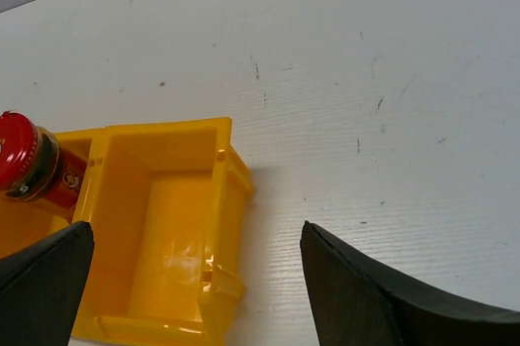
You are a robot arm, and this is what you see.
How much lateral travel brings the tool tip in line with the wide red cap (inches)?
6.1 left
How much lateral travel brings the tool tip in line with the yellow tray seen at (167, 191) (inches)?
1.6 left
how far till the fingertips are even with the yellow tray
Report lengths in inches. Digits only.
6.3
